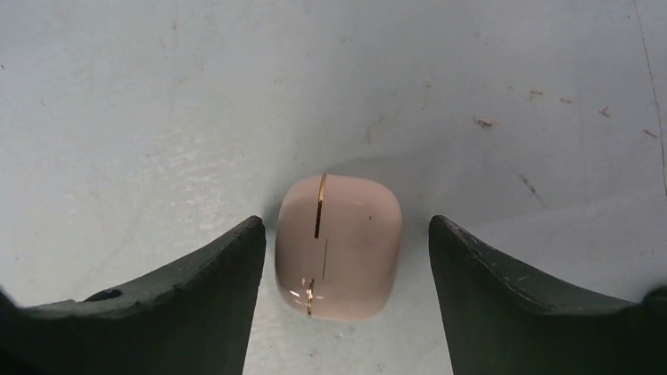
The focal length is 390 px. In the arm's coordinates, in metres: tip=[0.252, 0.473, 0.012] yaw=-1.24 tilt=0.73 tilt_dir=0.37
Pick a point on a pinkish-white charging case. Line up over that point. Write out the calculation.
Pinkish-white charging case: pixel (339, 221)
Where the gripper would land: (344, 224)
Gap right in the image ≈ -0.001 m
Gap up in the image ≈ 0.007 m
Image right, in the arm's axes = (cos(yaw), sin(yaw)) = (cos(-1.24), sin(-1.24)) = (0.325, -0.946)
Image up, in the arm's axes = (-sin(yaw), cos(yaw)) = (0.946, 0.325)
Move = gap right · image right + gap up · image up = -0.001 · (0.325, -0.946) + 0.007 · (0.946, 0.325) = (0.006, 0.003) m
Goal = tip + move = (0.252, 0.473) + (0.006, 0.003) = (0.258, 0.476) m
Distance to move = √(0.006² + 0.003²) = 0.007 m
Lined up already (within 0.02 m)? 0.007 < 0.02, so yes
